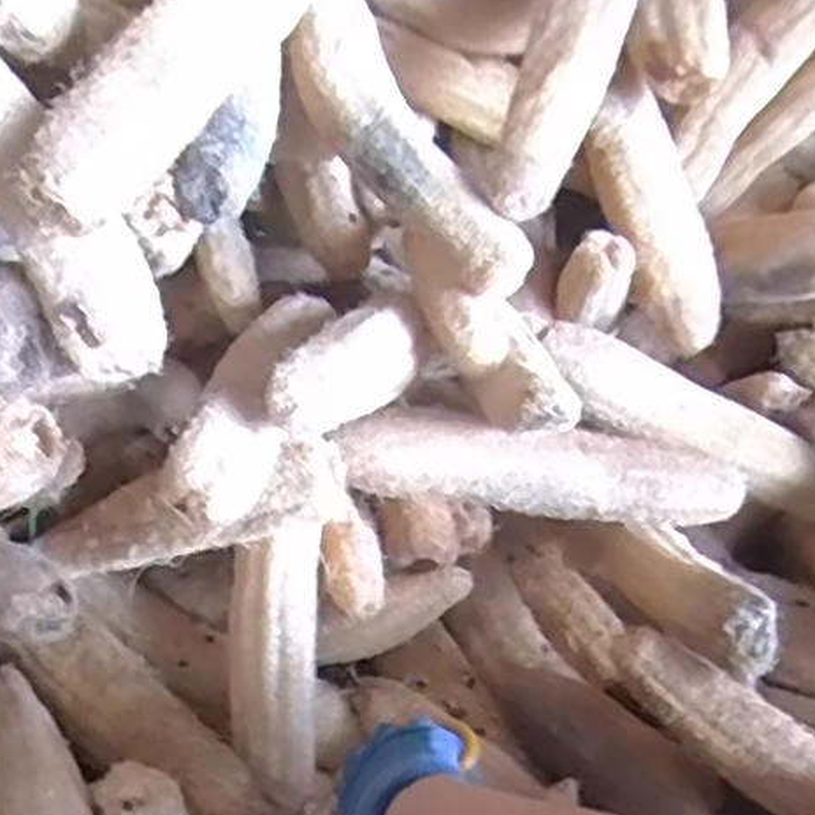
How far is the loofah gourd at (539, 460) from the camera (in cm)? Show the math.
Edges: (336, 443), (745, 496)
Actual size ≈ 33.1 cm
Size in the image = √((745 − 336)² + (496 − 443)²) = 412 px
Focal length ≈ 980 px
Depth = focal length × actual size / size in the image = 980 × 33.1 / 412 = 78.7 cm
